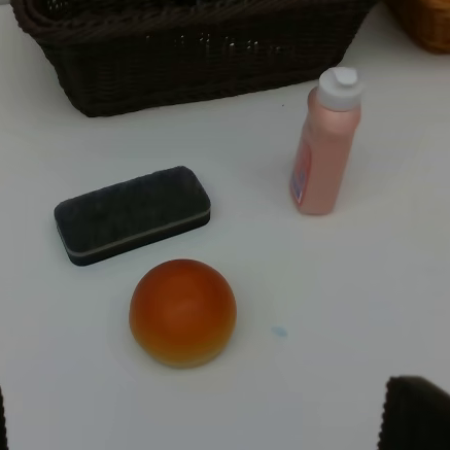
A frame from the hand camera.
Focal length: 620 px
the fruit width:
6.8 centimeters
